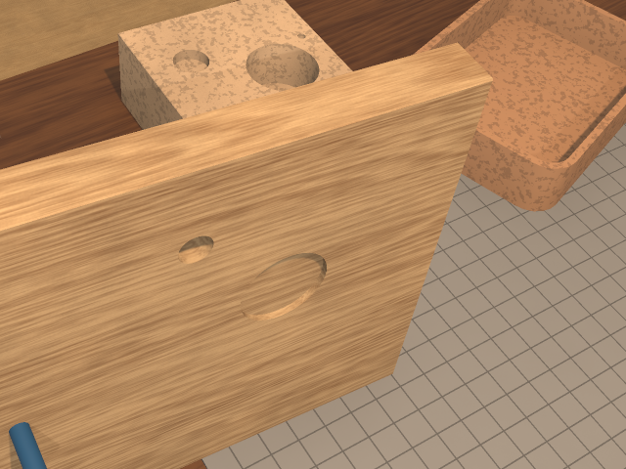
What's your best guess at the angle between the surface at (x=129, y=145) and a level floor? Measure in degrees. 0°
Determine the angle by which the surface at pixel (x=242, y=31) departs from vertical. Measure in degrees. 90°
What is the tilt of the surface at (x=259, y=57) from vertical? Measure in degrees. 0°
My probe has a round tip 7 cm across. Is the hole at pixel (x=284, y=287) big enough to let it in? no
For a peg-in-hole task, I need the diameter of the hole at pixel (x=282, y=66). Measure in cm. 5 cm
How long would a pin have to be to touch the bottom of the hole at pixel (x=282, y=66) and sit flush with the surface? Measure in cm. 3 cm
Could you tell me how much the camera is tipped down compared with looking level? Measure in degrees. 49°
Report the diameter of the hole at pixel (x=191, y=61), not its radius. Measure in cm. 2 cm
